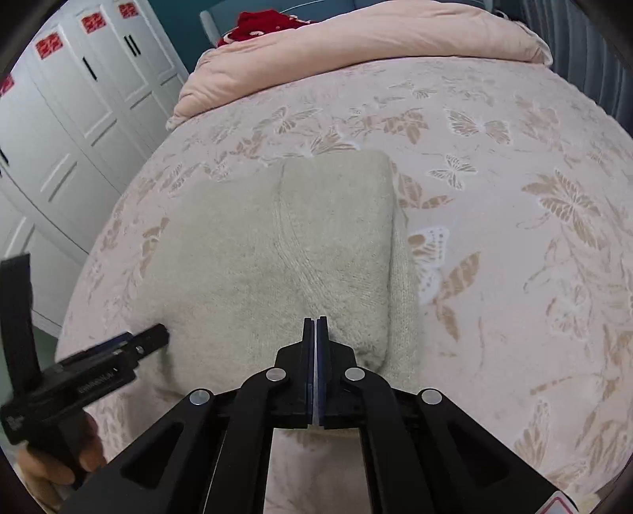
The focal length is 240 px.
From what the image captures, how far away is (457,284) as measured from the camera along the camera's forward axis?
18.3 cm

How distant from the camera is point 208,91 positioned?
66.5 centimetres

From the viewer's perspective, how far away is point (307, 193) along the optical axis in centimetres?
19.5

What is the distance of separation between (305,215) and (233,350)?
0.110 meters

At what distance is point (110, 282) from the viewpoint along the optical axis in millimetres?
337

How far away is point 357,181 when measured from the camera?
0.615ft

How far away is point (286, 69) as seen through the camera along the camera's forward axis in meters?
0.607

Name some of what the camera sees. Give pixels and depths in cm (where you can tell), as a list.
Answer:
- pink duvet (376,43)
- sweater (276,245): 17.5 cm

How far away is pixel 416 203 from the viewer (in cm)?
23.9

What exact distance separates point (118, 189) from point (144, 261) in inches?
45.67

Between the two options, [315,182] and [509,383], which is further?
[315,182]

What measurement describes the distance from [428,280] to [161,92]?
202.9 centimetres

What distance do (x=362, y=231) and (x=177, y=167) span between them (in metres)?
0.547

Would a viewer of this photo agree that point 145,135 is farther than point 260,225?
Yes

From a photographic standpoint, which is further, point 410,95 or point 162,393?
point 410,95

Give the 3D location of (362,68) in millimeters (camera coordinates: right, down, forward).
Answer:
(139, -613, 566)

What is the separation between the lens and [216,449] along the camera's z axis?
0.054 meters

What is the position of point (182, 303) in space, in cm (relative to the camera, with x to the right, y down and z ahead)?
(-10.6, 2.9, 17.1)
